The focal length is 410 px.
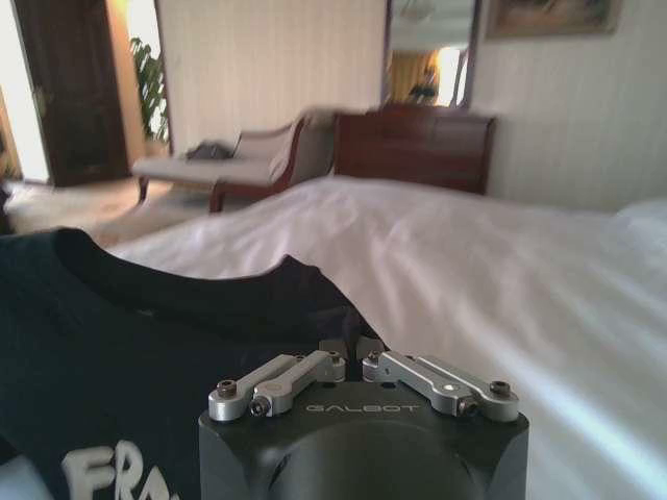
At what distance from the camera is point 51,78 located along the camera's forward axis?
4068 millimetres

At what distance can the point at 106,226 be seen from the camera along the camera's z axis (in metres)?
3.129

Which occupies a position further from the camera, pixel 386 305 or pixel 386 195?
pixel 386 195

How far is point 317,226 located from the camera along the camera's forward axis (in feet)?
3.300

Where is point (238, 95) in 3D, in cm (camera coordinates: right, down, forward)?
(-86.8, -151.4, 391.1)

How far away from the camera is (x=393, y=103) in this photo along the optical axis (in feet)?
10.836

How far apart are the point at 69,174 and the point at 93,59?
4.139ft

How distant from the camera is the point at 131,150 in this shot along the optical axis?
4922 mm

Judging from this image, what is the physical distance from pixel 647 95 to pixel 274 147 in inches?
110.62

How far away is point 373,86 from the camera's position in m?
3.365

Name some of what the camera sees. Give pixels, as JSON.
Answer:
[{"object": "T-shirt", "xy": [124, 333]}]

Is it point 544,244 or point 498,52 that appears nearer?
point 544,244

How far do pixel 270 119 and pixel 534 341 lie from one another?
3.681m

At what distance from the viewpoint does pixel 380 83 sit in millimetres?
3295

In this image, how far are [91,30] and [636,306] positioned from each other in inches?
209.75

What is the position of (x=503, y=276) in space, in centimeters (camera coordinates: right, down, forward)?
(31.9, 4.4, 74.0)

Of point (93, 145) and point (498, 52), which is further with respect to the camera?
point (93, 145)

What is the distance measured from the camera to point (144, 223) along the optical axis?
325.0 centimetres
